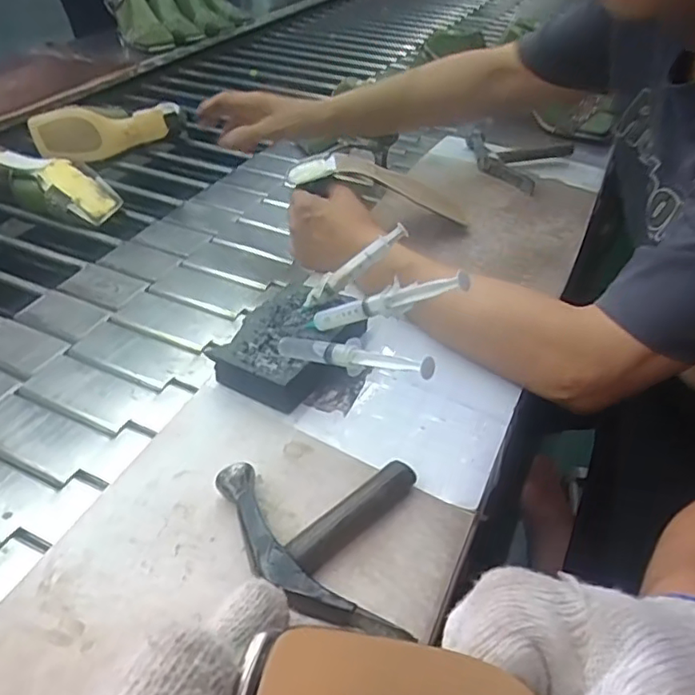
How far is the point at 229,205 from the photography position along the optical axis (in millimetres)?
891

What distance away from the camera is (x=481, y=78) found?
30.04 inches

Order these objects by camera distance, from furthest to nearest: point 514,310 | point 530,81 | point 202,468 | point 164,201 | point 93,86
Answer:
1. point 93,86
2. point 164,201
3. point 530,81
4. point 514,310
5. point 202,468

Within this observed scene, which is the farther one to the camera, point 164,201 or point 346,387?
point 164,201

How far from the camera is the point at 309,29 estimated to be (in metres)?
1.80

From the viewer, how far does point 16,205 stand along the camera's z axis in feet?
2.87

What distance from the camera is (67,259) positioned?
781 mm

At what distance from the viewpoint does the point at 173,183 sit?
0.98 m

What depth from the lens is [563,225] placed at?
29.77 inches

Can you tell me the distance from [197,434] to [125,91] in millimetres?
1088

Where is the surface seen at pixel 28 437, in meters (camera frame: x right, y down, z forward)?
(-0.288, 0.081, 0.551)

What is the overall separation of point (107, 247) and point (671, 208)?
68.0 cm

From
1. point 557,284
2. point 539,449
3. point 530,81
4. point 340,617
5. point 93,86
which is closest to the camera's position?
point 340,617

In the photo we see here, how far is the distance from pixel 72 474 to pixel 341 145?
642mm

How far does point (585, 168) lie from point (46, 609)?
84.9cm

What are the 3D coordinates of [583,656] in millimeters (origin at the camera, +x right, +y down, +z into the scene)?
(72, 94, 182)

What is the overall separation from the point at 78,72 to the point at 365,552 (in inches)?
48.48

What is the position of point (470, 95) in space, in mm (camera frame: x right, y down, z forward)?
(166, -339, 820)

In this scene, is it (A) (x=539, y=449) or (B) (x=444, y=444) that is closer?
(B) (x=444, y=444)

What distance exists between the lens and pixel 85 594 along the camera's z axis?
14.98 inches

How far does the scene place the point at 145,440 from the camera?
0.55 meters

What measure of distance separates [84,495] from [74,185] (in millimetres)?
513

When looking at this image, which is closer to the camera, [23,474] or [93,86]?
[23,474]
